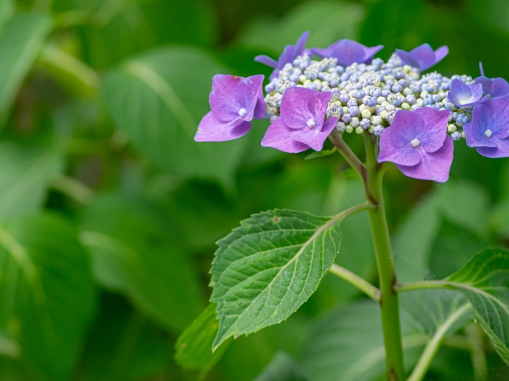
the violet four-petaled floret near (x=419, y=143) grip opening	0.029 m
distance from camera to the lacecap hydrangea flower head	0.322 m
est. distance the violet four-petaled floret near (x=419, y=143) to the lacecap hydrangea flower head near (x=370, y=106)	0.023 m
camera range to the violet four-petaled floret near (x=419, y=143)	0.313 m
